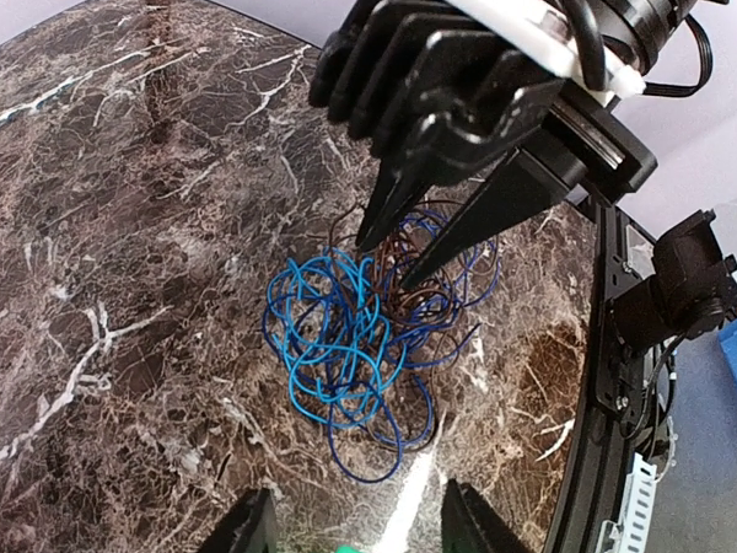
Using depth, how far is point (668,332) from point (699,402)?
=> Estimated: 17.7 cm.
Using depth, how far is point (367,311) from point (249,445)?
=> Estimated: 12.0 cm.
Using depth, how far is point (582,202) from point (545,380)?
=> Estimated: 32.0 cm.
How far away does point (699,402) sit from the point where this was shot?
=> The depth is 38.1 cm.
